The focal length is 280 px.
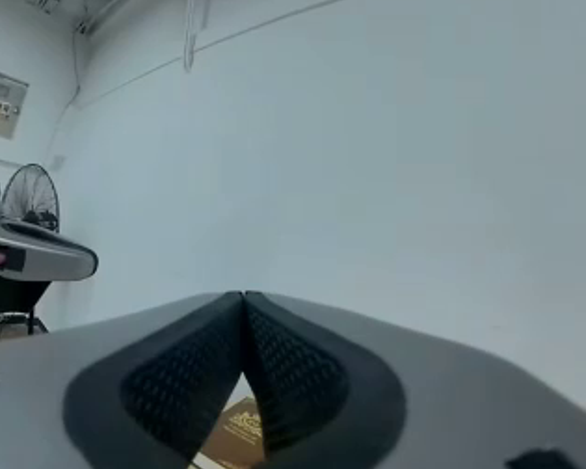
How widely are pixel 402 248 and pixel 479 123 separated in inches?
16.29

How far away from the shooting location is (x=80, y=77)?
1964 millimetres

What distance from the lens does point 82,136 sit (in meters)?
1.758

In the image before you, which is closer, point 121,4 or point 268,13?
point 268,13

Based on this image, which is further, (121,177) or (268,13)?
(121,177)

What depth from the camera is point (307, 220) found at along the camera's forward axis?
0.937m

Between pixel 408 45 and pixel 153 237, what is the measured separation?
1.346 metres

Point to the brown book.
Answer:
[242,430]

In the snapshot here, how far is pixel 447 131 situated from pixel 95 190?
1.947m

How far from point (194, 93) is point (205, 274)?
2.841 ft

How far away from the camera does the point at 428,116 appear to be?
30.11 inches

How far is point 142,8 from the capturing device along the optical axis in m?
1.560

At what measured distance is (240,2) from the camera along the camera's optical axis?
1.118 m

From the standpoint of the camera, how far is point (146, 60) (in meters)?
1.433

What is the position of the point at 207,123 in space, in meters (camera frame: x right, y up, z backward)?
(-0.383, 0.491, -1.154)

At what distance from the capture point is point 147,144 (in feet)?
4.412

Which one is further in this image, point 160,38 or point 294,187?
point 160,38

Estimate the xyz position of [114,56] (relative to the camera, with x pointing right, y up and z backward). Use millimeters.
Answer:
(-1442, 1387, -1673)
